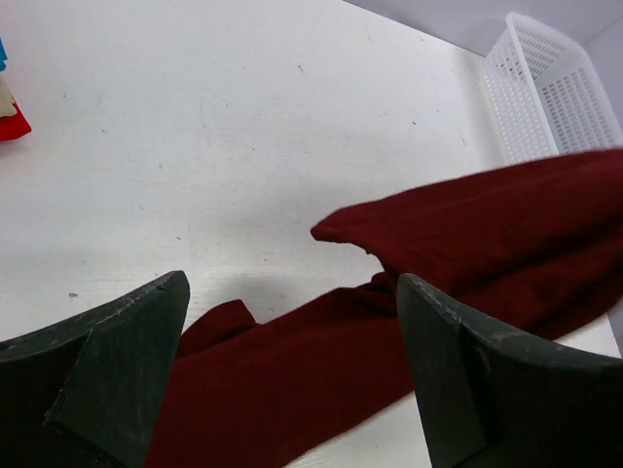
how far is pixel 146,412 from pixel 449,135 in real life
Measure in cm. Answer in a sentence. The straight-line distance between pixel 449,135 and pixel 146,412 is 65 centimetres.
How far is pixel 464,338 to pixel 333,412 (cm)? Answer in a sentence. A straight line from pixel 464,338 to pixel 333,412 would be 24 centimetres long.
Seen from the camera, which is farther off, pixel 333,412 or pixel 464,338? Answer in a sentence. Between pixel 333,412 and pixel 464,338, the more distant from the lens is pixel 333,412.
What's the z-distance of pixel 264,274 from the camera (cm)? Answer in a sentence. Relative to the camera, pixel 264,274 sits at a depth of 42 centimetres.
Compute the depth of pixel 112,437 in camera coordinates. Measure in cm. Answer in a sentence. From where the picture was taken, pixel 112,437 is about 9 centimetres away.
